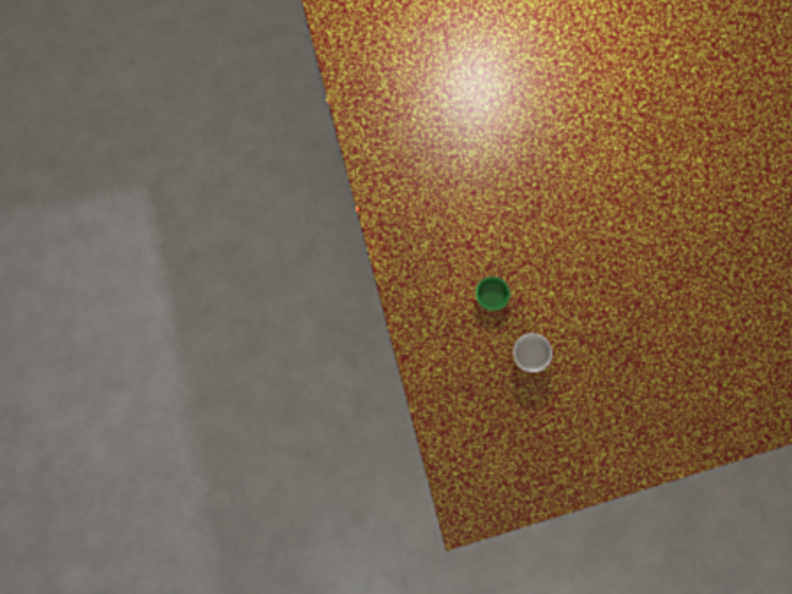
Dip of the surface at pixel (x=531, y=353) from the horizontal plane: 1°
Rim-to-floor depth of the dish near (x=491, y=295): 1.3 centimetres
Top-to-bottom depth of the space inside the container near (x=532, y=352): 2.9 centimetres
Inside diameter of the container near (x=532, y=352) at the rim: 5.5 centimetres
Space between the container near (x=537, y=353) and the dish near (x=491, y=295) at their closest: 5.4 centimetres
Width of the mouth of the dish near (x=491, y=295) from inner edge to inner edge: 4.7 centimetres
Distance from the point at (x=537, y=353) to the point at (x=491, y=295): 11.5 centimetres
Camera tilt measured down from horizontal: 77°
